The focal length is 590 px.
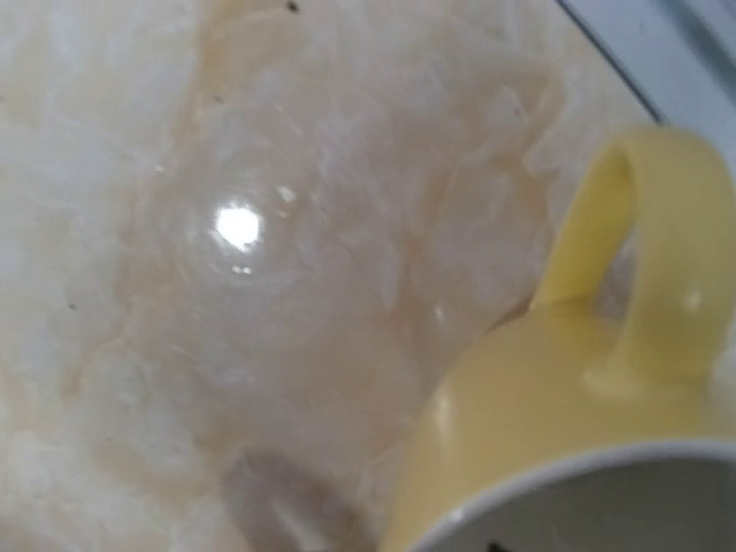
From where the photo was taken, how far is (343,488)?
0.18m

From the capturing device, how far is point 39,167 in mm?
181

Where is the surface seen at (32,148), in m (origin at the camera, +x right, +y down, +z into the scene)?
(-0.111, -0.043, 0.180)

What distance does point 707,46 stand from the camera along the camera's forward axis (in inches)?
5.61

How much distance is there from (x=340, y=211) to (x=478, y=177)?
40 mm

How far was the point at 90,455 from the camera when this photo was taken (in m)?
0.20

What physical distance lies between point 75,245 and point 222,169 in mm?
60

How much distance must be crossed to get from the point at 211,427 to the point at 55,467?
7.3 cm

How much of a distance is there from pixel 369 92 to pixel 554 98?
51 mm

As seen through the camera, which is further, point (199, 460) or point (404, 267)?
point (199, 460)

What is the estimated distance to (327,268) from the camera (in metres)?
0.17

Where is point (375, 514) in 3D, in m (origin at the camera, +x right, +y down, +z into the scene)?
(0.004, 0.078, 0.185)

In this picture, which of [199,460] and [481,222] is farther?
[199,460]

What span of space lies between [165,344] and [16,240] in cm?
6.7

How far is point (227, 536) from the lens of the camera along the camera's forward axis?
0.645ft

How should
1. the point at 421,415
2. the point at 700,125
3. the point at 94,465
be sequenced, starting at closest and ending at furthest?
the point at 700,125
the point at 421,415
the point at 94,465

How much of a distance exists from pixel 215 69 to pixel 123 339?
0.09 m

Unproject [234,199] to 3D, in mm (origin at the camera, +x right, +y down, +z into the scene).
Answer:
(-38, -23, 172)

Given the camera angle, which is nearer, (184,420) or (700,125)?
(700,125)

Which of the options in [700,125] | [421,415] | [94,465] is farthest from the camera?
[94,465]

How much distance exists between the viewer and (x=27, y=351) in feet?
0.64

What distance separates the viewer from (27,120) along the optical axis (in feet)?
0.59

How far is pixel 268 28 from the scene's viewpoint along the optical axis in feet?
0.53
